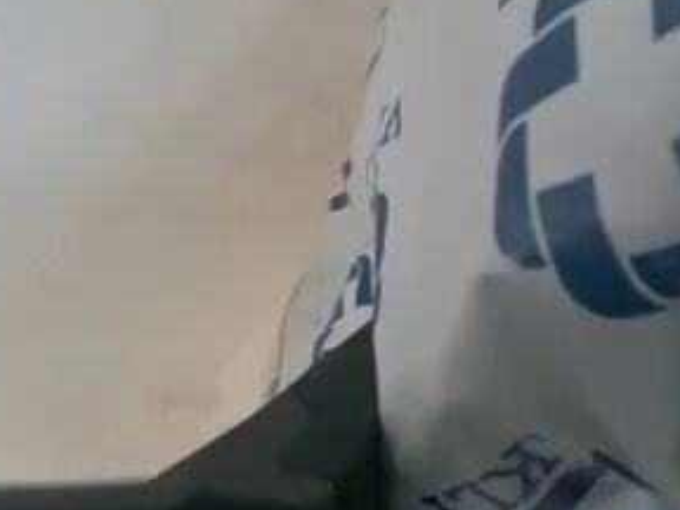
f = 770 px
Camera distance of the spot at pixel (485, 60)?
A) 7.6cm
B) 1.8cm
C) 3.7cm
A) 7.6cm
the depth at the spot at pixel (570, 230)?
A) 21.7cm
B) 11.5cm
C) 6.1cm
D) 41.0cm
C) 6.1cm
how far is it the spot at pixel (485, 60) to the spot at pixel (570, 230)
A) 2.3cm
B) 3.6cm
A) 2.3cm
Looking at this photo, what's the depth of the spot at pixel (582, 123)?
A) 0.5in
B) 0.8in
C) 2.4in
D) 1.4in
C) 2.4in
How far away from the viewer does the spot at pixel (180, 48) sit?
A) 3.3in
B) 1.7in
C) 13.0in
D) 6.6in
D) 6.6in
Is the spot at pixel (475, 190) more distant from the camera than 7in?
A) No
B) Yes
A) No
